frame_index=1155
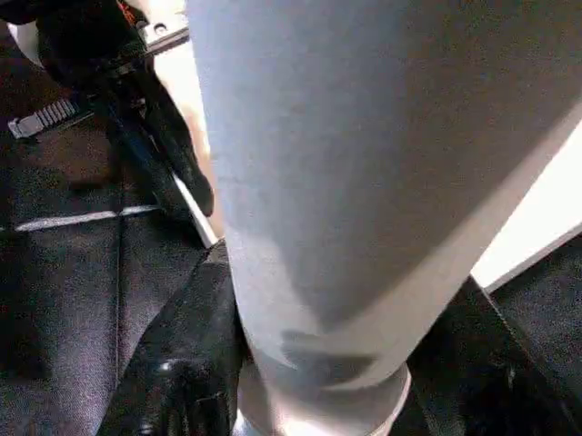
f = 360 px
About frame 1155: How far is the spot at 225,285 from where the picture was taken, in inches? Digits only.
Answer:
3.3
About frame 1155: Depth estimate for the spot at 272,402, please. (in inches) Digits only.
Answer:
3.7
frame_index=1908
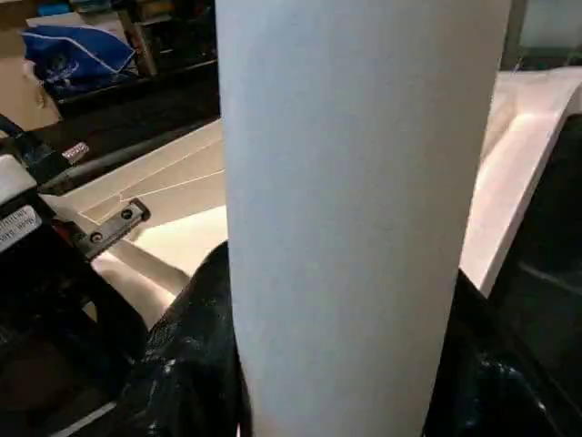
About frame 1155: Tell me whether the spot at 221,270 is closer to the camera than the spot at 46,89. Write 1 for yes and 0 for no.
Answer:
1
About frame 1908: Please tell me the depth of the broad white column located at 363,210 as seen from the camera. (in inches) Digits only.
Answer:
2.2
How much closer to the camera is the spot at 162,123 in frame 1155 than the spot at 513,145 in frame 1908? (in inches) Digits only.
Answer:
5.2
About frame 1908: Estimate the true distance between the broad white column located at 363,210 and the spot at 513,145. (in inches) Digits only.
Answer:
12.7
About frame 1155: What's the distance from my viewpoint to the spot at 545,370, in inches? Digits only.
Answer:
2.5
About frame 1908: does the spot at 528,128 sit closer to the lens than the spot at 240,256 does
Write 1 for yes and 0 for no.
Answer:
0
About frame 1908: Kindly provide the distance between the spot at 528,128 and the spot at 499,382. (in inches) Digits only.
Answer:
13.8
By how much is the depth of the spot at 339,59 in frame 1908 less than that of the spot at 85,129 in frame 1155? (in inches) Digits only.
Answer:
6.8
